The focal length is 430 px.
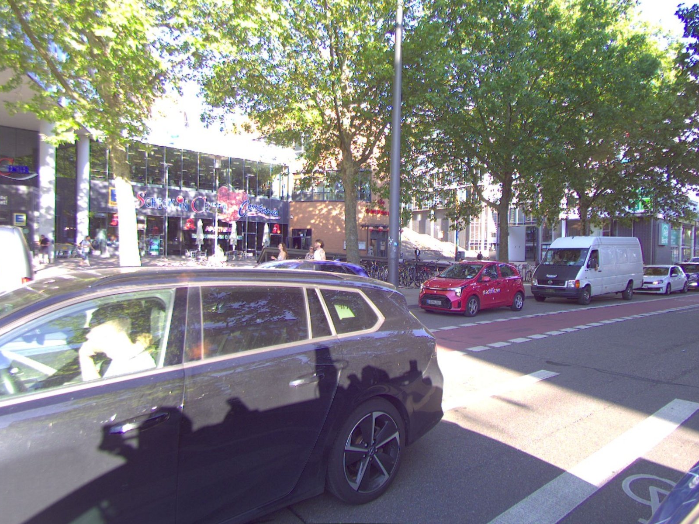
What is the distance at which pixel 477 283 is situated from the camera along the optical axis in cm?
1172

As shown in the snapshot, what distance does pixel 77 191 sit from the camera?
34.1 metres

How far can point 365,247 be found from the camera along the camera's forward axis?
4519 cm

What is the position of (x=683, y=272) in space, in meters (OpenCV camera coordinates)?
(17.08, 0.52, 22.01)

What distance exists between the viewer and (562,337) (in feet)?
27.8

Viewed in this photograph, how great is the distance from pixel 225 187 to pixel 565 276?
112 feet

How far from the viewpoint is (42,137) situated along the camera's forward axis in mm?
10836

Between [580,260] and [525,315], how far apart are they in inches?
226

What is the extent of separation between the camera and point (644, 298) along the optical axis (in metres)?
17.4

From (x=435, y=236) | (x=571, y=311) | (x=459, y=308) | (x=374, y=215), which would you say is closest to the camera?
(x=459, y=308)

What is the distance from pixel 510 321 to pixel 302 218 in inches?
1457

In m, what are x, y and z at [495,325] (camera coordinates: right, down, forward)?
(3.32, 1.38, 9.86)

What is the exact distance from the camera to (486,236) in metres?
71.5

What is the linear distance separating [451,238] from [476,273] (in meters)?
66.4

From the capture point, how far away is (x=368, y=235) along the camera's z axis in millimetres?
45317

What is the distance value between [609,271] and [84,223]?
35.8 meters

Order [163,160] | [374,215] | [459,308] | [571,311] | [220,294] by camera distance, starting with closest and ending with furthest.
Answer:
[220,294] < [459,308] < [571,311] < [163,160] < [374,215]

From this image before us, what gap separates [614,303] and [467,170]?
46.6ft

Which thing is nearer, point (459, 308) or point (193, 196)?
point (459, 308)

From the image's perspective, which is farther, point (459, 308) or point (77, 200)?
point (77, 200)

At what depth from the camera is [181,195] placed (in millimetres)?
39834

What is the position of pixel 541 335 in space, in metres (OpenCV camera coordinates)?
(3.83, 1.41, 8.62)

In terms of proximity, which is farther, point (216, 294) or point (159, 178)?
point (159, 178)
